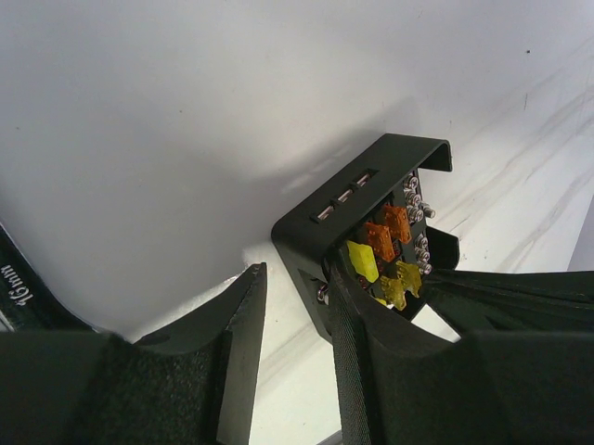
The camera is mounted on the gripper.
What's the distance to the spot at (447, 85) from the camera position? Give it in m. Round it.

Approx. 0.20 metres

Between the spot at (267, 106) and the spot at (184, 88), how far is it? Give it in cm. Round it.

Approx. 3 centimetres

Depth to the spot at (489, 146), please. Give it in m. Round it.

Approx. 0.25 metres

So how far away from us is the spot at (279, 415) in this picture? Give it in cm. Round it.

Approx. 19 centimetres

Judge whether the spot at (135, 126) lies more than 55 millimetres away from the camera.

Yes

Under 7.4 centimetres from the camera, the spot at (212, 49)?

No

